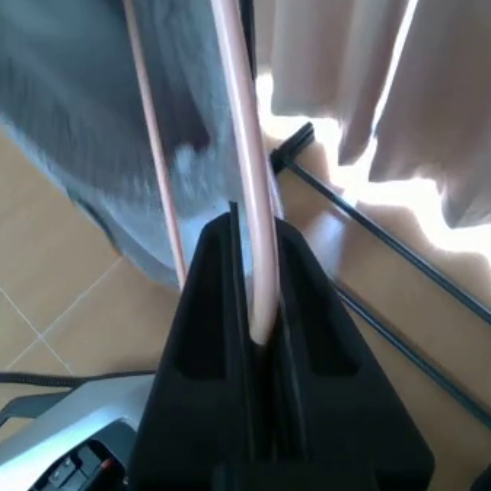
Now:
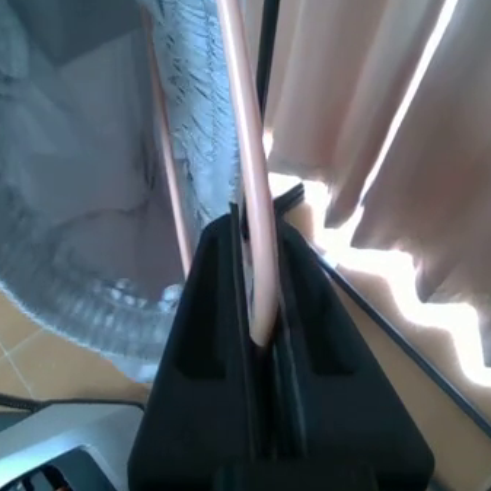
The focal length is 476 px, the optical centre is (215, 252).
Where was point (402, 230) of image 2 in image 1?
[422, 157]
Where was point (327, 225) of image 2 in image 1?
[341, 162]
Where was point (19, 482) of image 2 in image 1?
[68, 458]
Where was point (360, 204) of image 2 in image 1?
[373, 136]
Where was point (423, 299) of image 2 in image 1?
[451, 224]
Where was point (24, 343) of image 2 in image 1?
[55, 322]
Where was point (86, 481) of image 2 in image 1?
[130, 450]
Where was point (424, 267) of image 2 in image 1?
[449, 191]
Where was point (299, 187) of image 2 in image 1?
[307, 126]
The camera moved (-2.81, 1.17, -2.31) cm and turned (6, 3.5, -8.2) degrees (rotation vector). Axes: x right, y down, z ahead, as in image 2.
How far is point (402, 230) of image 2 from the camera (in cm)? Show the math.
Same point in image 1: (422, 157)
Lens distortion: small
With the camera's turn undone = (422, 157) rotated by (-6, -3.5, 8.2) degrees = (394, 237)
Disparity in x = 394 - 402 = -8 px, too small to triangulate
Depth by eye ≈ 96.8 cm
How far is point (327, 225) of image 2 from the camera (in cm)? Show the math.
Same point in image 1: (341, 162)
Lens distortion: small
With the camera's turn undone = (341, 162) rotated by (-6, -3.5, 8.2) degrees = (317, 230)
Disparity in x = 317 - 327 = -10 px
Pixels from centre = 317 - 215 = 102 px
Depth = (focal length · move right - pixels from centre · move ahead) / disparity = (476 · (-2.81) - 102 · (-2.31)) / (-10) = (-1337.56 - (-235.62)) / (-10) = -1101.94 / (-10) = 110.2 cm
